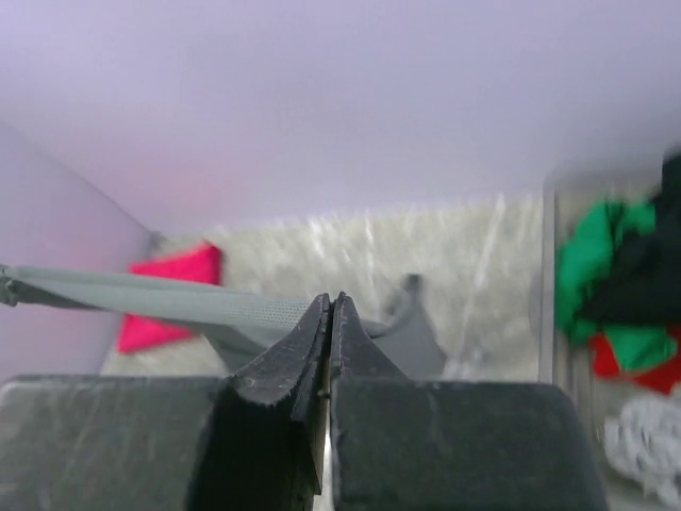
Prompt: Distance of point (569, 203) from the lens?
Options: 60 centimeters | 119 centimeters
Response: 60 centimeters

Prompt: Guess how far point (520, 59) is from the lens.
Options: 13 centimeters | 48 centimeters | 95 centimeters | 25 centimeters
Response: 48 centimeters

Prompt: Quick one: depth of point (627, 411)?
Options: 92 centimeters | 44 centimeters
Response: 44 centimeters

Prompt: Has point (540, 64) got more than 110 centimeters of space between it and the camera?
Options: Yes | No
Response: No

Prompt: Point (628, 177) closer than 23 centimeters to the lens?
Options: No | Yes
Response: No

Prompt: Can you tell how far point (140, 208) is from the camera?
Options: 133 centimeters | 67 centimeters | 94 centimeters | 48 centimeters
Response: 94 centimeters

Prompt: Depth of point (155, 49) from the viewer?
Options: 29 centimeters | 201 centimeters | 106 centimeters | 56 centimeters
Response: 56 centimeters

